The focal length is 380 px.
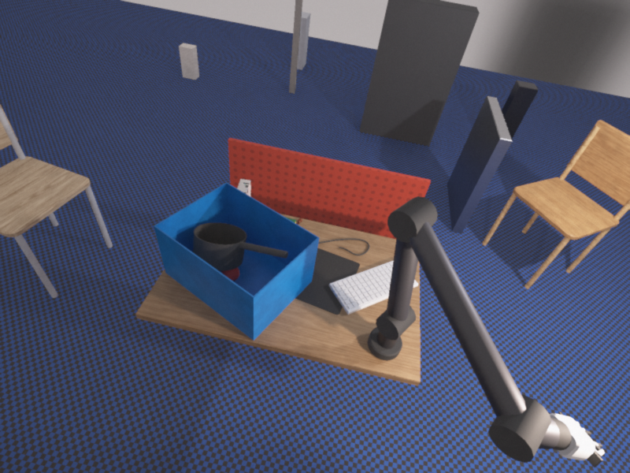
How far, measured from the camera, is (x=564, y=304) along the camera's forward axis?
2236 millimetres

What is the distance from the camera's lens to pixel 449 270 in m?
0.797

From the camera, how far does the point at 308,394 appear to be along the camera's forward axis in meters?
1.686

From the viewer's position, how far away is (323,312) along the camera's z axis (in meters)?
1.249

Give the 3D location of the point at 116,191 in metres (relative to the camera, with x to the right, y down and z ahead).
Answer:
(-1.296, -0.291, 2.474)

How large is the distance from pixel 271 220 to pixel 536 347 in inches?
64.55

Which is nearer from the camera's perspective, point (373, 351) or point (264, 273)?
point (373, 351)

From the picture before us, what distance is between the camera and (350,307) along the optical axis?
1254mm

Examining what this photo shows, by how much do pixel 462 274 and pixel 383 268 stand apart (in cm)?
113.1

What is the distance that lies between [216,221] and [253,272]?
0.235m

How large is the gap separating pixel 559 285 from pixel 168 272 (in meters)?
2.281

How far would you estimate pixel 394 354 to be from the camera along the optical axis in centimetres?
113.4

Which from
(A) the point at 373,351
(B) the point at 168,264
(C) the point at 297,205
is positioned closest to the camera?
(A) the point at 373,351

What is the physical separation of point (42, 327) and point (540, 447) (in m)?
1.993

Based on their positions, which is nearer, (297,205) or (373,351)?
(373,351)

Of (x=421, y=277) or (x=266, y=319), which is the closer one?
(x=266, y=319)

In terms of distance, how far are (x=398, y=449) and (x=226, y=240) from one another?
3.666 ft

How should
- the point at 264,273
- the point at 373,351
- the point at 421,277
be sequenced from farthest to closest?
1. the point at 421,277
2. the point at 264,273
3. the point at 373,351

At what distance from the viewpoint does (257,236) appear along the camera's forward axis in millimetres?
1378

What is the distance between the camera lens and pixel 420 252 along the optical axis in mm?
825

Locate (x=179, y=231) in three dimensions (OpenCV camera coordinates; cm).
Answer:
(-44.1, -1.7, 123.5)

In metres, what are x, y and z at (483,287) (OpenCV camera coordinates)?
(1.009, 0.303, 2.258)

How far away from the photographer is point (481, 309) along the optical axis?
2.139 meters
